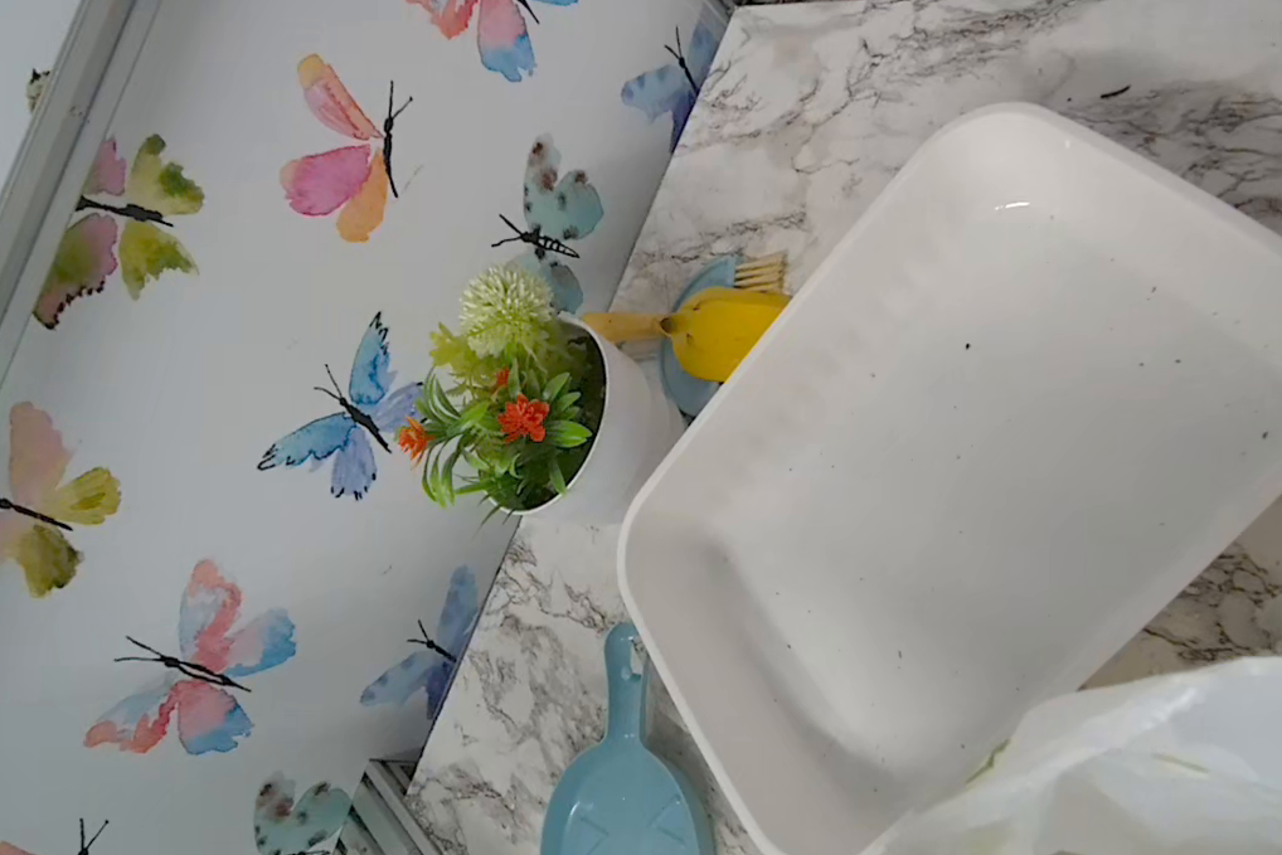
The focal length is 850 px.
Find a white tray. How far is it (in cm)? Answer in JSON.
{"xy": [1059, 368], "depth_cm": 46.3}
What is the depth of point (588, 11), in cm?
69.8
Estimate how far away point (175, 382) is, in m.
0.580
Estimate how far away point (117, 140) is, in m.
0.520
